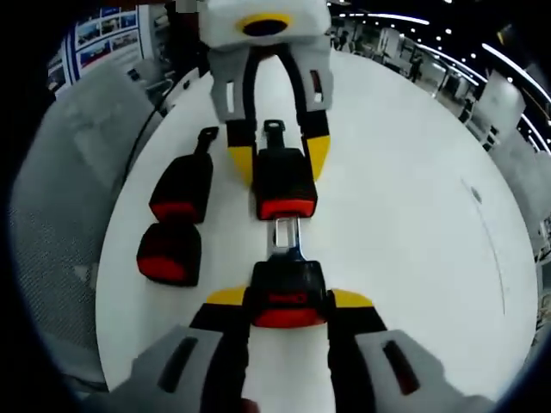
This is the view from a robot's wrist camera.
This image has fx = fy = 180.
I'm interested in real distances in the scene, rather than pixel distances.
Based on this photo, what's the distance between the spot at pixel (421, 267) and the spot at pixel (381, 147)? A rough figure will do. I get 0.18 m.
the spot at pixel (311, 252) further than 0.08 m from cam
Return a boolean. true
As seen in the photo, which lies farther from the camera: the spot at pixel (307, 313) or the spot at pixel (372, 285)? The farther one is the spot at pixel (372, 285).
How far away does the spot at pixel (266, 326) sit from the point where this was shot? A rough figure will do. 0.10 m from the camera.
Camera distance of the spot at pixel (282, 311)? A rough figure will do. 0.10 m from the camera.
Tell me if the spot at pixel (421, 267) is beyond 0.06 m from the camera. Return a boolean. true
